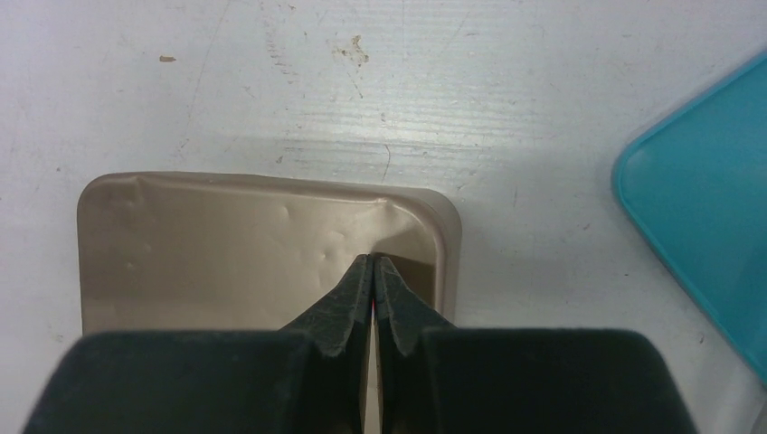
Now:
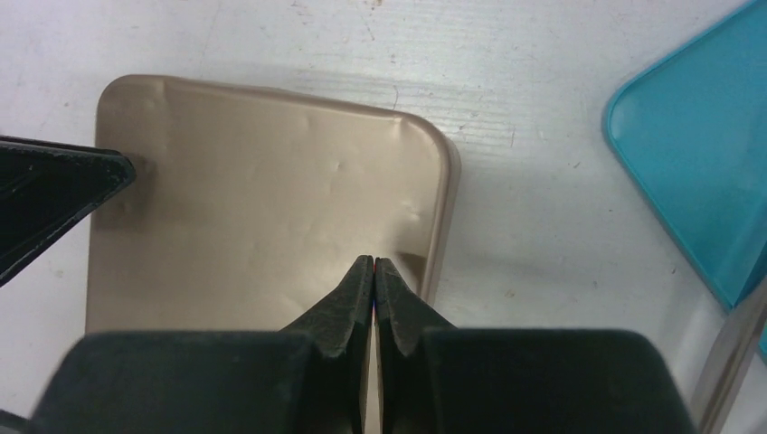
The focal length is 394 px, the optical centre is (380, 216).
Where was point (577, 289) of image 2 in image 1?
hidden
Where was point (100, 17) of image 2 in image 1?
[87, 82]
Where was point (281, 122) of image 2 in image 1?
[262, 208]
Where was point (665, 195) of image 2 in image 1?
[686, 259]
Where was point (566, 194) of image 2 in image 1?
[577, 258]
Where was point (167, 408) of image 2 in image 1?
on the gripper
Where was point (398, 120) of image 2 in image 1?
[383, 203]
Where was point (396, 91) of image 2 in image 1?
[388, 151]
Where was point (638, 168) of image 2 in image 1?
[654, 230]
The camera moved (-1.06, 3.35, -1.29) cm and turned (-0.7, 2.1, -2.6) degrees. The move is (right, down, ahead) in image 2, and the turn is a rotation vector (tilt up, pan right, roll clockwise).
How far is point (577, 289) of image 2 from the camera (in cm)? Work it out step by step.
Match in image 1: hidden, so can't triangulate
Depth by eye ≈ 21.1 cm
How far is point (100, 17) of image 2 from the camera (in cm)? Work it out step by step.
Match in image 1: (87, 82)
Lens distortion: small
Without the rotation = (87, 82) rotated by (0.7, -2.1, 2.6) degrees = (69, 59)
Shift in y = 59 − 17 = 42 px
Pixels from centre = 59 − 216 = -157 px
Depth = (focal length × move down − pixels from centre × move ahead) ÷ shift = (394 × 3.35 − (-157) × (-1.29)) ÷ 42 = (1319.9 − 202.53) ÷ 42 = 1117.37 ÷ 42 = 26.6 cm
